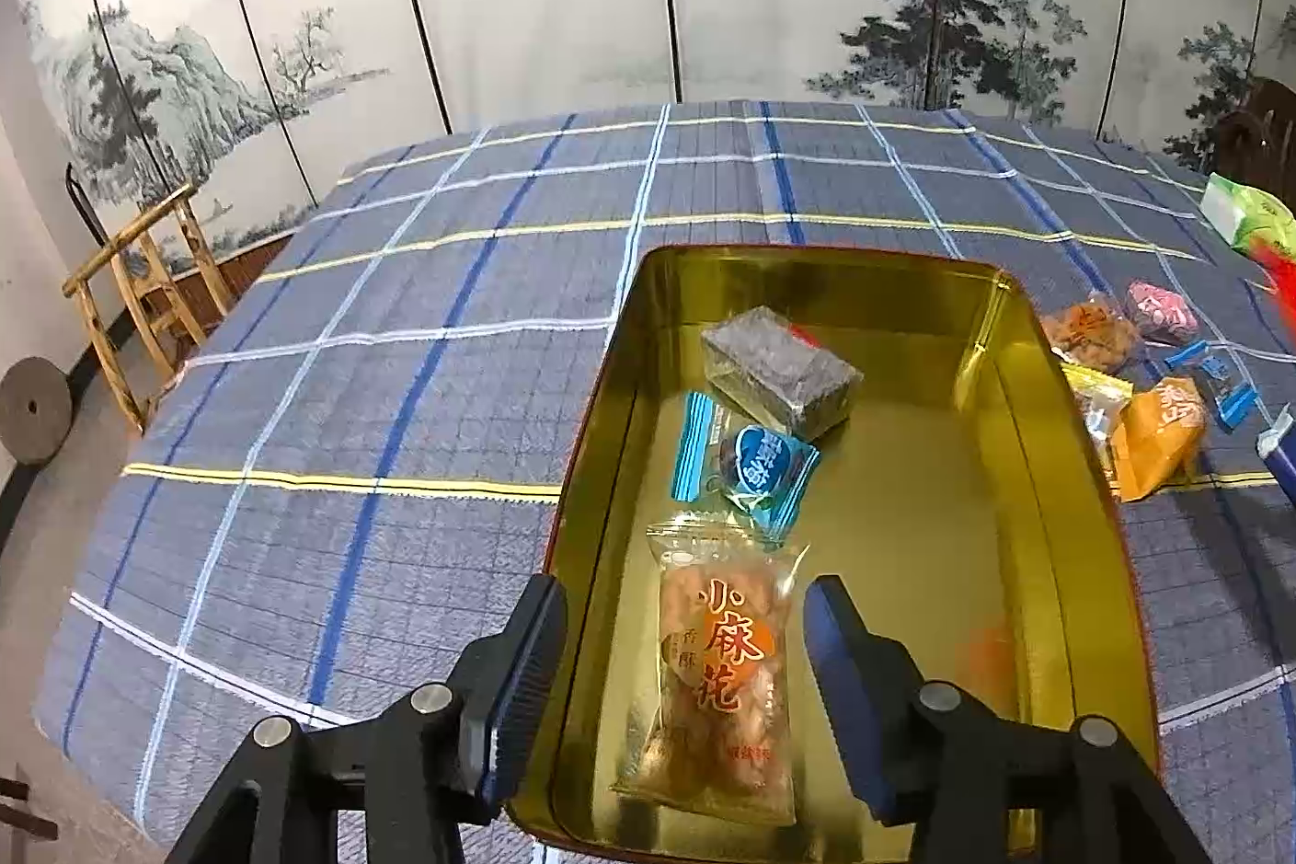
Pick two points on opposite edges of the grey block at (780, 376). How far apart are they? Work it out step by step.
True size ≈ 6.8 cm
Edge pixels: (709, 327), (842, 420)
Size in the image = √((842 - 709)² + (420 - 327)²) = 162 px
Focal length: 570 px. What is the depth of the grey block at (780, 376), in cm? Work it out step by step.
Distance from the camera = focal length · true size / size in the image = 570 · 6.8 / 162 = 23.9 cm
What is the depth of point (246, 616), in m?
0.19
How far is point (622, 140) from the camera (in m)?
0.47
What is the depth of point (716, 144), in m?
0.45
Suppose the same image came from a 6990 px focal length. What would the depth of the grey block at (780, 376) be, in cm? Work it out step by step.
Distance from the camera = focal length · true size / size in the image = 6990 · 6.8 / 162 = 293.4 cm
